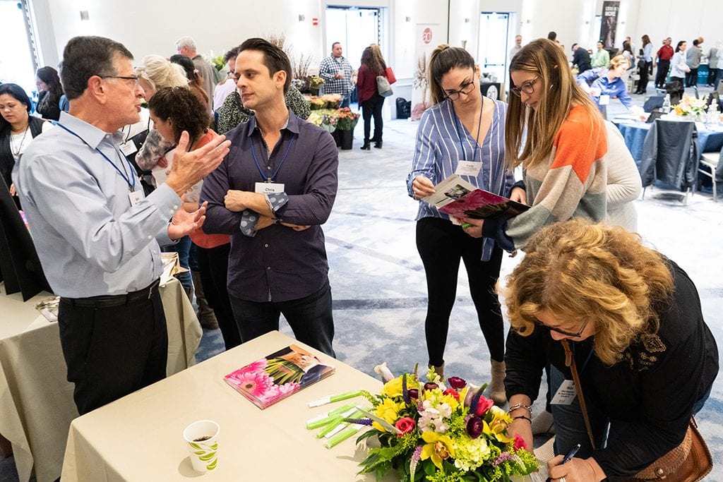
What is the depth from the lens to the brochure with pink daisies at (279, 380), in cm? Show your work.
Edges: (224, 379), (334, 370)
True size parallel to the image plane ≈ 31.9 cm
Size in pixels = sqrt((334 - 224)^2 + (379 - 370)^2) = 110 px
Focal length ≈ 540 px
Distance from the camera = focal length * true size / size in pixels = 540 * 31.9 / 110 = 156.6 cm
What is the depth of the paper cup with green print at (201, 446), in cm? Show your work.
Edges: (201, 420), (201, 473)
True size parallel to the image plane ≈ 12.1 cm
Size in pixels = 473 - 420 = 53 px
Distance from the camera = focal length * true size / size in pixels = 540 * 12.1 / 53 = 123.3 cm
